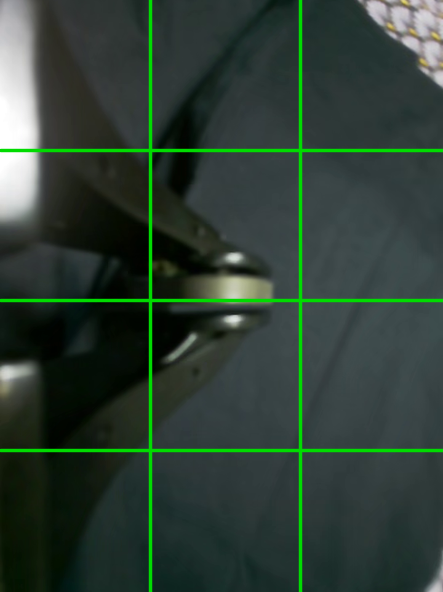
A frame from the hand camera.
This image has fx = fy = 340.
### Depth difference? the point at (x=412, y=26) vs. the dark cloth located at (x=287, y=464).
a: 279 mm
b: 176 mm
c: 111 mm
c

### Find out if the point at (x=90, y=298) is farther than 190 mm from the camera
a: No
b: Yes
a

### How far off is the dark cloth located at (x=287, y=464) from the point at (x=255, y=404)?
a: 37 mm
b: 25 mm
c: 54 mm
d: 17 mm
a

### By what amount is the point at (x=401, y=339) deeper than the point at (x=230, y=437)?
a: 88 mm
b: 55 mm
b

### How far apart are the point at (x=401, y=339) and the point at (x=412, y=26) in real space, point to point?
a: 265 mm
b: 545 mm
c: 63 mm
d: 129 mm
a

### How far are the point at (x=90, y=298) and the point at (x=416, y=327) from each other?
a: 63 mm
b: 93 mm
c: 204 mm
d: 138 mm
c

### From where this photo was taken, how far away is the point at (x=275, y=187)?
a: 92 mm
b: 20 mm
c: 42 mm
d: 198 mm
d

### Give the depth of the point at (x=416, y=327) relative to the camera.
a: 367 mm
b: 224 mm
b

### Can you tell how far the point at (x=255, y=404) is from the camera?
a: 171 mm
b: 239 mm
a

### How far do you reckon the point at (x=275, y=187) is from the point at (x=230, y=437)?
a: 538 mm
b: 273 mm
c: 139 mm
c

